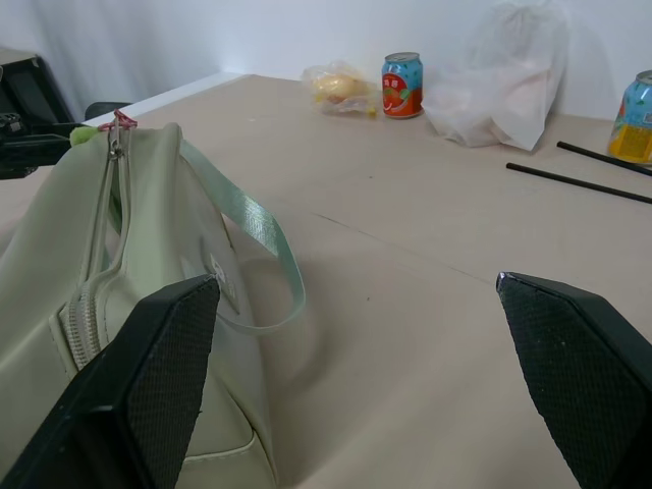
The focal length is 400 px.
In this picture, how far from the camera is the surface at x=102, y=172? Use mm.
201mm
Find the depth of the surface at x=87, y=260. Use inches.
6.5in
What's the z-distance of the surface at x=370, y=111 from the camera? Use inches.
25.2in
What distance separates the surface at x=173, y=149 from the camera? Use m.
0.229m
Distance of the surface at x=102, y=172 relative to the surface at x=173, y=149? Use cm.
4.2cm
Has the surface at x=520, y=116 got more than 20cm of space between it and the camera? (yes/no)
yes
